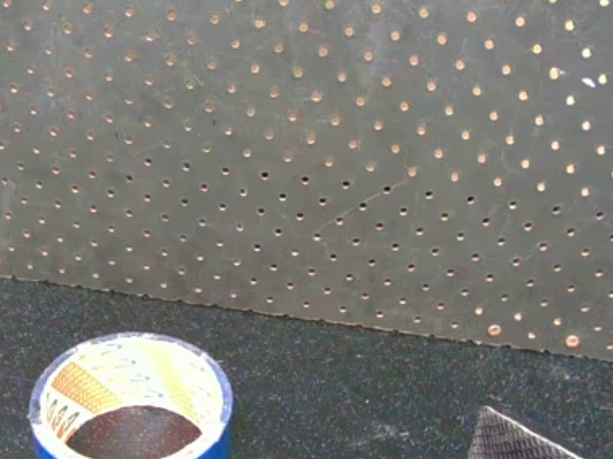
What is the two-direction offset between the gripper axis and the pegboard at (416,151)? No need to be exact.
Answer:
109 mm to the right / 22 mm down
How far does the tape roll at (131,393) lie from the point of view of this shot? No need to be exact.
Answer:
294 mm
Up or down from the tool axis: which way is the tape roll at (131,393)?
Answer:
down
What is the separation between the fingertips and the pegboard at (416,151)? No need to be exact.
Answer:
264 mm
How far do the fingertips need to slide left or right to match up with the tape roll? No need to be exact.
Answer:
57 mm to the left
